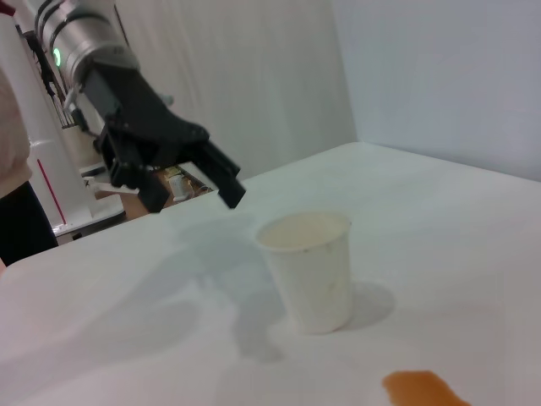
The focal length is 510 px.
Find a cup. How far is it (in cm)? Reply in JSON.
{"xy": [308, 266], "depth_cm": 37.4}
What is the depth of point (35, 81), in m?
2.692
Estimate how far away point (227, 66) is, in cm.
199.1
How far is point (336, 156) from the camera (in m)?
0.867
